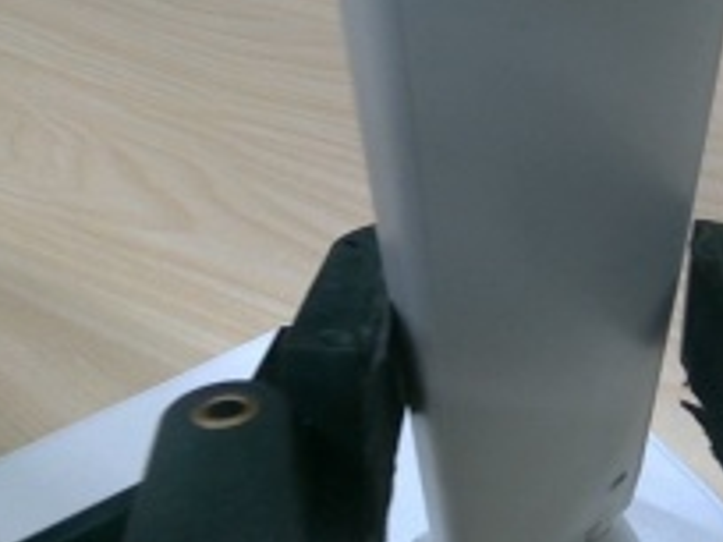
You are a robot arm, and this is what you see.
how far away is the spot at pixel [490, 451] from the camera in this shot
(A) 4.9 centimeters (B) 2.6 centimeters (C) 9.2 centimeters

(C)

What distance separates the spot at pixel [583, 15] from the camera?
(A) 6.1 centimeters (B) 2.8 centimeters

(A)

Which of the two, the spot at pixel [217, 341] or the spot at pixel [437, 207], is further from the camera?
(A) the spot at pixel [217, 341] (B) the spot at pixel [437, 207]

(A)

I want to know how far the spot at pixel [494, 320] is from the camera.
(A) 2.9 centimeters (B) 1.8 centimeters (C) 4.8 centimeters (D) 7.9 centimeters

(D)

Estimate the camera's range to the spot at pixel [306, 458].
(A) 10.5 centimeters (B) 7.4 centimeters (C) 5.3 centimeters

(B)

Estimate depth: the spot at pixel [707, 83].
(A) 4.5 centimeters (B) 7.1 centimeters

(B)

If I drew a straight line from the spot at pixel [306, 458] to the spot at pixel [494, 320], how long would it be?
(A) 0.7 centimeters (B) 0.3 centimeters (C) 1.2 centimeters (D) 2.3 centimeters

(D)

